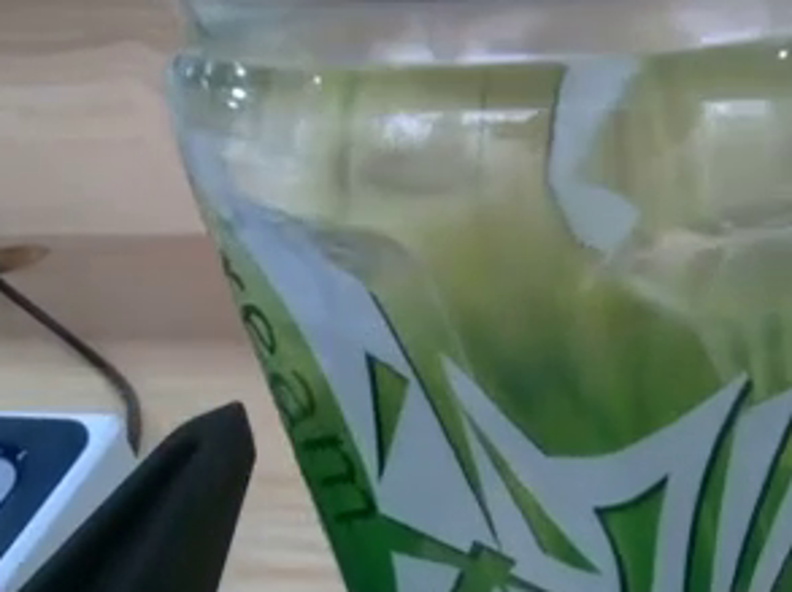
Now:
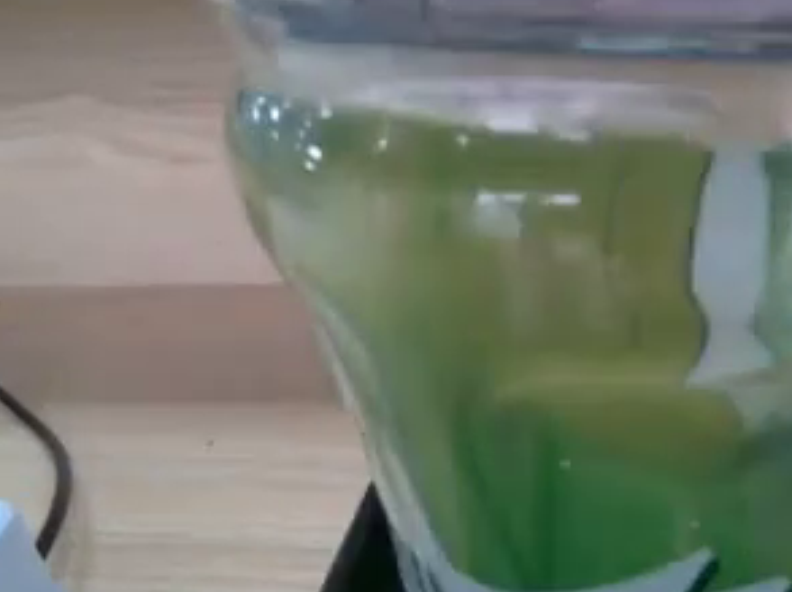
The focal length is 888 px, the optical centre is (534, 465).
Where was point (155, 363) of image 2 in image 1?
[212, 307]
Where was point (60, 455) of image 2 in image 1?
[128, 392]
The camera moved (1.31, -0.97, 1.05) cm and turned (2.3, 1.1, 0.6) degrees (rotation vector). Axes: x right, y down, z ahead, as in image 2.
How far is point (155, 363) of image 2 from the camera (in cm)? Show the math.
Same point in image 1: (212, 307)
Lens distortion: small
With the camera's turn undone = (212, 307) rotated by (-2.3, -1.1, -0.6) degrees = (193, 346)
Shift in x = 193 - 155 = 38 px
Pixels from centre = 193 - 534 = -341 px
Depth = (focal length · move right - pixels from centre · move ahead) / shift = (888 · 1.31 - (-341) · 1.05) / 38 = (1163.28 - (-358.05)) / 38 = 1521.33 / 38 = 40.0 cm
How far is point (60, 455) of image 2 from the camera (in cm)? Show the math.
Same point in image 1: (128, 392)
Lens distortion: small
With the camera's turn undone = (128, 392) rotated by (-2.3, -1.1, -0.6) degrees = (108, 432)
Shift in x = 108 - 60 = 48 px
Pixels from centre = 108 - 534 = -426 px
Depth = (focal length · move right - pixels from centre · move ahead) / shift = (888 · 1.31 - (-426) · 1.05) / 48 = (1163.28 - (-447.3)) / 48 = 1610.58 / 48 = 33.6 cm
